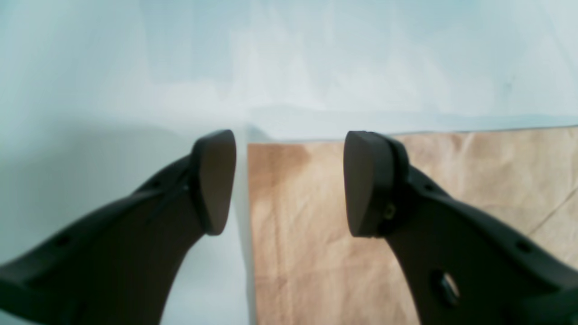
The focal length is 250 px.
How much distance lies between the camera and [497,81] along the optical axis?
6.42 inches

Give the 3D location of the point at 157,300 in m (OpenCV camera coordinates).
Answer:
(-0.041, 0.040, 0.072)

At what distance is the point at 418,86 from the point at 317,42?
7.2 centimetres

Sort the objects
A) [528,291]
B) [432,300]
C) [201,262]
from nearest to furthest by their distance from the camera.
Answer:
[528,291] < [432,300] < [201,262]

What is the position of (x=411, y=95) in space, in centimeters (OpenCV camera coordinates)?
(7.6, -4.6, 15.9)

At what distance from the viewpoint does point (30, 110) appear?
0.484 feet

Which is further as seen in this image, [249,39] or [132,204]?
[249,39]

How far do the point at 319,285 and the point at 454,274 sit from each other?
9.3cm

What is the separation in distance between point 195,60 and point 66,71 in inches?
3.17

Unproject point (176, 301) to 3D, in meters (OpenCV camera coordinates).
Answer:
(-0.066, 0.077, 0.138)

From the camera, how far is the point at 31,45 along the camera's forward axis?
0.499 feet

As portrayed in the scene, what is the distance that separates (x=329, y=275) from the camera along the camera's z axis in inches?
5.62

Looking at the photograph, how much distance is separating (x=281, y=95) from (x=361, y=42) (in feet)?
0.211

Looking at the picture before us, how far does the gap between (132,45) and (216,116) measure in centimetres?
7.2

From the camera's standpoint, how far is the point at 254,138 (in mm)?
150

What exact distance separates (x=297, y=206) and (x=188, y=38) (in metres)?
0.127

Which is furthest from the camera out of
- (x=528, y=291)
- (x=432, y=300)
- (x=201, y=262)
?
(x=201, y=262)

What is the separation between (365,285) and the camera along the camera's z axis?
0.470ft

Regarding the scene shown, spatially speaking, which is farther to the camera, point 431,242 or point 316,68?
point 316,68

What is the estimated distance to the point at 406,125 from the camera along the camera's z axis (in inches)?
6.15

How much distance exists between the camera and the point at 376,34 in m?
0.162

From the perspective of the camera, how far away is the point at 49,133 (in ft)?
0.480

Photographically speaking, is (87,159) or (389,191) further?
(87,159)
